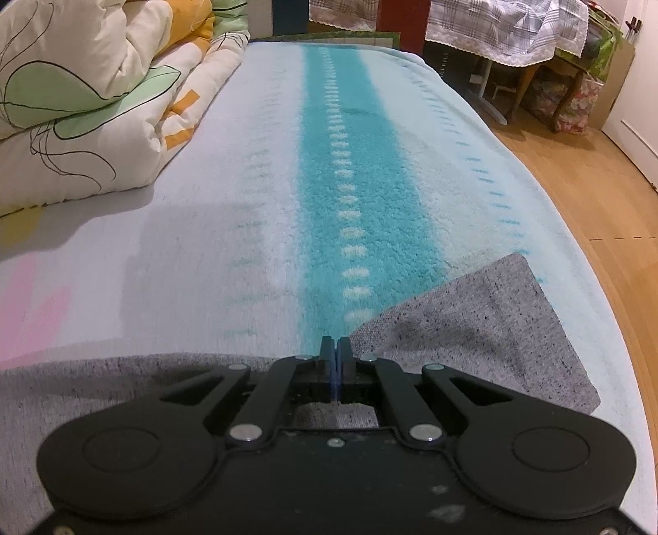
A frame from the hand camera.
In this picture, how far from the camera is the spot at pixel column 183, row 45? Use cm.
32.2cm
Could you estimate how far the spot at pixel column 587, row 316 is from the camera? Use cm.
21.1cm
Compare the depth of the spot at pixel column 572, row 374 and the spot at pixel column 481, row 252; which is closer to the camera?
the spot at pixel column 572, row 374
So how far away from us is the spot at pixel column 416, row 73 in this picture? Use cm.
49.1cm
